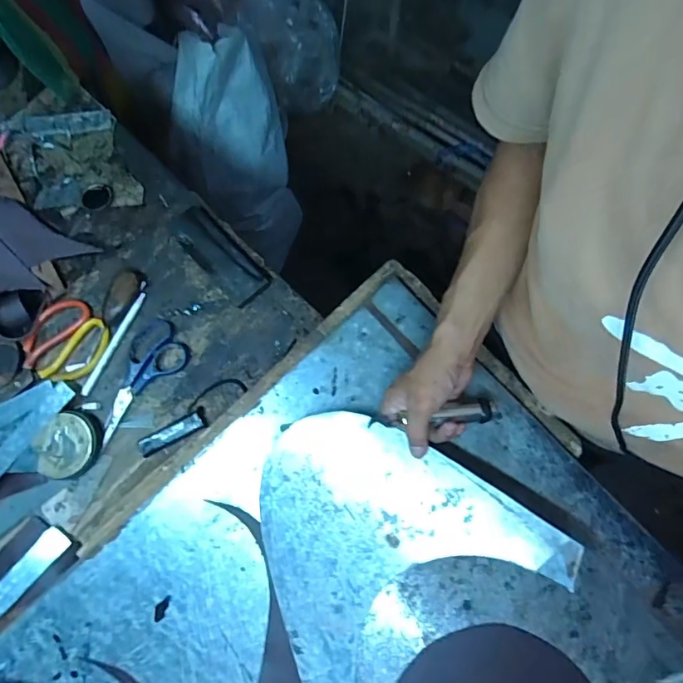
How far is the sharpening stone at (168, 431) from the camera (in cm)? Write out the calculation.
Opposite edges: (140, 452), (205, 415)
Real size parallel to the image plane ≈ 9.0 cm
Apparent size = √((205 - 140)² + (452 - 415)²) = 75 px
Focal length ≈ 470 px
Distance from the camera = focal length × real size / apparent size = 470 × 9.0 / 75 = 56.4 cm
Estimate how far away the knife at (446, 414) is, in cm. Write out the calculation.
Opposite edges: (370, 419), (496, 409)
Real size parallel to the image plane ≈ 13.7 cm
Apparent size = √((496 - 370)² + (419 - 409)²) = 126 px
Distance from the camera = focal length × real size / apparent size = 470 × 13.7 / 126 = 51.1 cm
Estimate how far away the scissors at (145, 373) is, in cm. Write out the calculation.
Opposite edges: (190, 352), (102, 442)
Real size parallel to the image plane ≈ 15.5 cm
Apparent size = √((190 - 102)² + (442 - 352)²) = 126 px
Distance from the camera = focal length × real size / apparent size = 470 × 15.5 / 126 = 57.8 cm
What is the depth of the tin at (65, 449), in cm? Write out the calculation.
Opposite edges: (69, 409), (69, 479)
Real size parallel to the image plane ≈ 8.3 cm
Apparent size = 479 - 409 = 70 px
Distance from the camera = focal length × real size / apparent size = 470 × 8.3 / 70 = 55.7 cm
